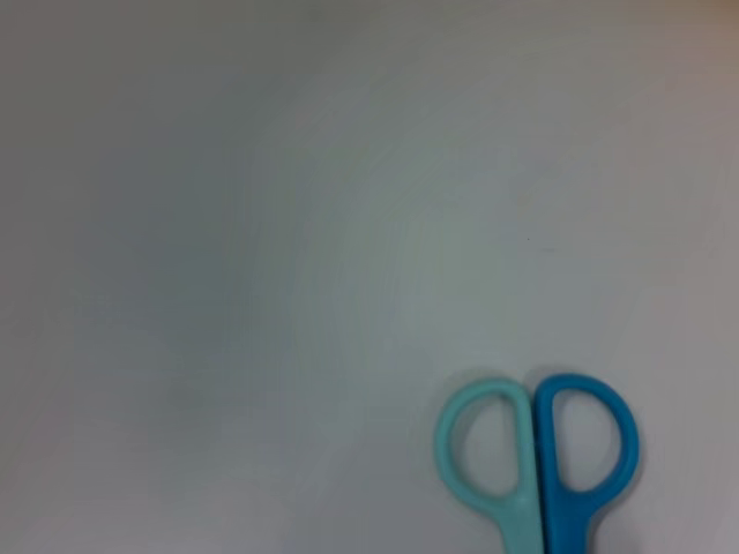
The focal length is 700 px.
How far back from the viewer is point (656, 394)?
0.187 metres

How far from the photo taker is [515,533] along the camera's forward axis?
0.179m

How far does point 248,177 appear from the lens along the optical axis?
20.0cm

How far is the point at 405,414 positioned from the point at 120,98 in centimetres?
12.2

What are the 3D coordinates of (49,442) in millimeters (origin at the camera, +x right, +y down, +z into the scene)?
(-88, 44, 189)

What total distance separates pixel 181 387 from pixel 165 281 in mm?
30

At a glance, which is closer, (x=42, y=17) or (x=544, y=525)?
(x=544, y=525)

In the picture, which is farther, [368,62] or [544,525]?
[368,62]

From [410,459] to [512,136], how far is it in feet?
0.310

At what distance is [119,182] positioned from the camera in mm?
201

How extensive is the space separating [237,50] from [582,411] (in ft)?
0.464

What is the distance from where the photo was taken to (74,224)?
199 millimetres

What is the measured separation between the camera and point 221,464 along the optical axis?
0.187 m

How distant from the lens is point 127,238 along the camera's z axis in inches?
7.79

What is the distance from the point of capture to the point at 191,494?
0.611ft

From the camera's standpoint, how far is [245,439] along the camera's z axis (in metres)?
0.188

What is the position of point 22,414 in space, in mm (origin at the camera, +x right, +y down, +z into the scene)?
(-96, 37, 191)

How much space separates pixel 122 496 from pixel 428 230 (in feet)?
0.357

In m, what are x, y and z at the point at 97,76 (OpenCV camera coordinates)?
(-0.082, -0.059, 0.206)

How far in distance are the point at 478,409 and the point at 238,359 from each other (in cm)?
6.7
